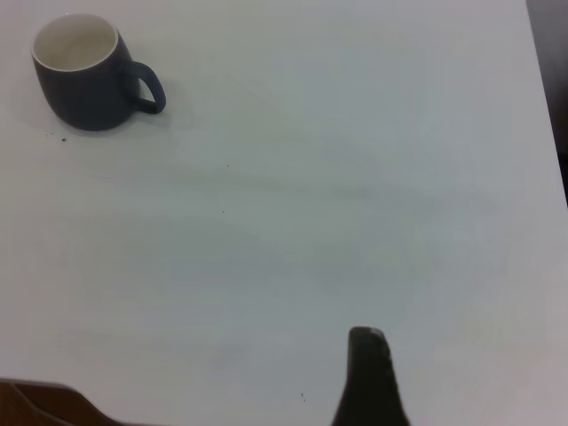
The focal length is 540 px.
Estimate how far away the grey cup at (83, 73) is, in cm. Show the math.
Physical span ~ 9.1 cm
Edge pixels: (41, 87), (131, 58)
Apparent span = sqrt((131 - 41)**2 + (87 - 58)**2) = 95 px
Depth = focal length * physical span / apparent span = 540 * 9.1 / 95 = 51.7 cm
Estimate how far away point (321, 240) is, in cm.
52.0
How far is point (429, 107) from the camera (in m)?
0.603
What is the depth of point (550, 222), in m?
0.535
